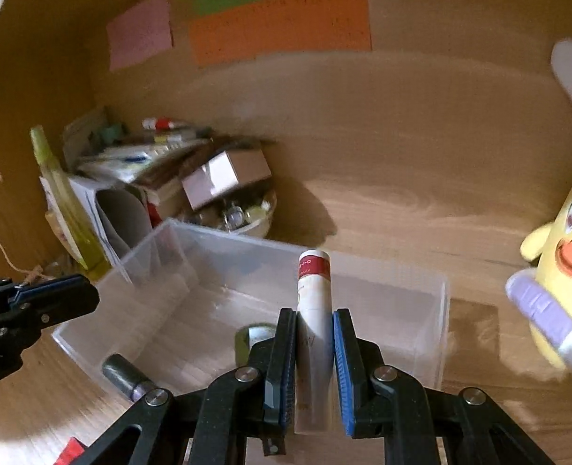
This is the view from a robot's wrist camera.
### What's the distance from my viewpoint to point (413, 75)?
8.3 in

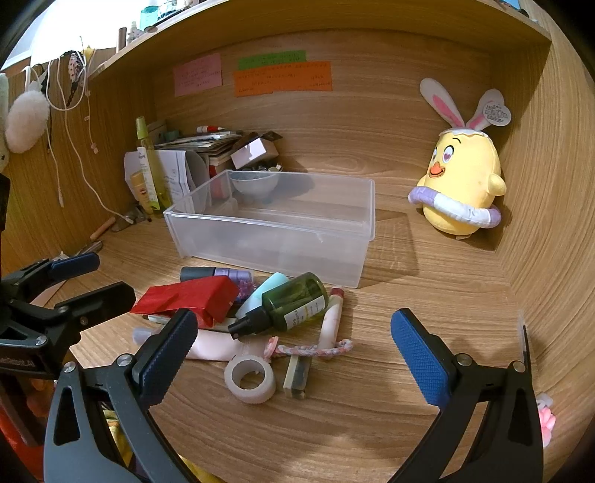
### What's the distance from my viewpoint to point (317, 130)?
16.2 in

